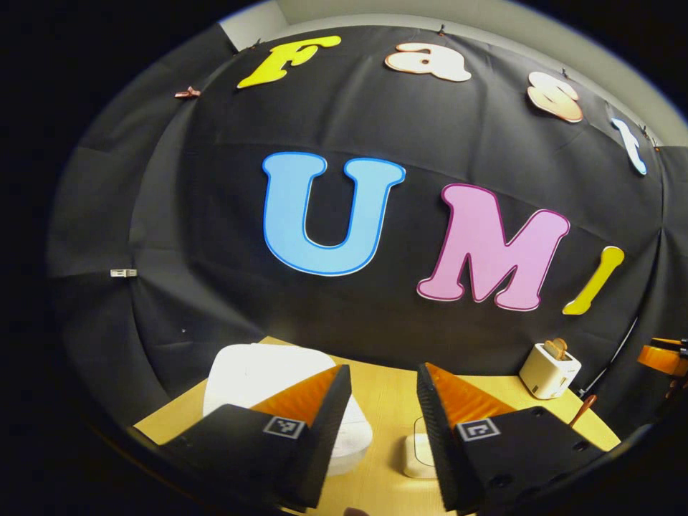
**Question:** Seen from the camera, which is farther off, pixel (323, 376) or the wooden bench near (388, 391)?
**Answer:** Looks like the wooden bench near (388, 391).

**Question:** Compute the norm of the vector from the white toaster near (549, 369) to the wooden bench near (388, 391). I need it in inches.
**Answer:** Estimated: 20.2 inches.

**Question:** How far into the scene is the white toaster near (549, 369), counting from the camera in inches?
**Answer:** The white toaster near (549, 369) sits about 15.6 inches away.

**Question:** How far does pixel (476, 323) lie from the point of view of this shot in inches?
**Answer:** The depth is 20.4 inches.

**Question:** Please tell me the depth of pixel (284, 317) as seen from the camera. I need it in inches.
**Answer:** Estimated at 25.7 inches.

